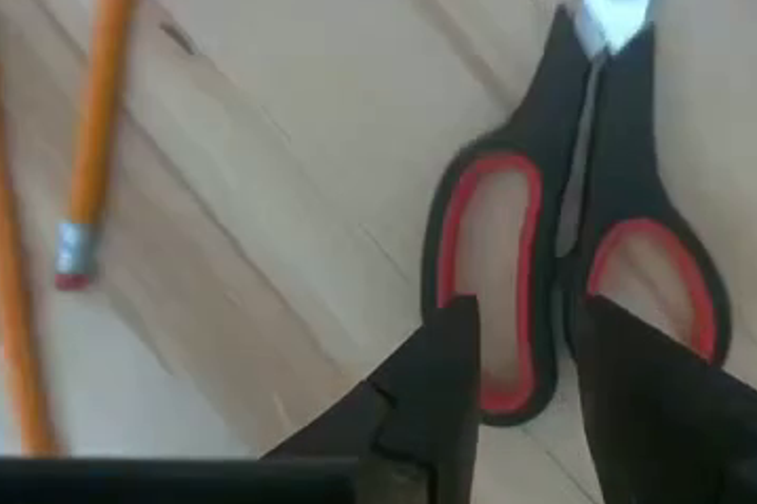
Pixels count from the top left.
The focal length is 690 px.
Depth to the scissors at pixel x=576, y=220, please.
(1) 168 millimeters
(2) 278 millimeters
(1)
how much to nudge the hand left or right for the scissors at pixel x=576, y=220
right: 17 millimeters
